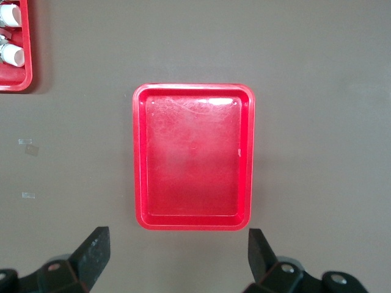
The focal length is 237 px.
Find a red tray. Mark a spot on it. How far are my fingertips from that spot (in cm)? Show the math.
Where the fingertips would meet: at (181, 233), depth ~ 16.4 cm
Red tray: at (192, 155), depth ~ 55.4 cm
Ahead = object depth - fingertip depth = 55.4 - 16.4 = 39.0 cm
Right of the fingertips ~ -0.1 cm
Down from the fingertips ~ -4.0 cm
Distance = sqrt(ahead**2 + right**2 + down**2) = sqrt(39.0**2 + (-0.1)**2 + (-4.0)**2) = 39.2 cm
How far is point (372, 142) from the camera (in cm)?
55.0
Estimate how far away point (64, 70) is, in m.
0.530
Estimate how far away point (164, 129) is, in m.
0.546
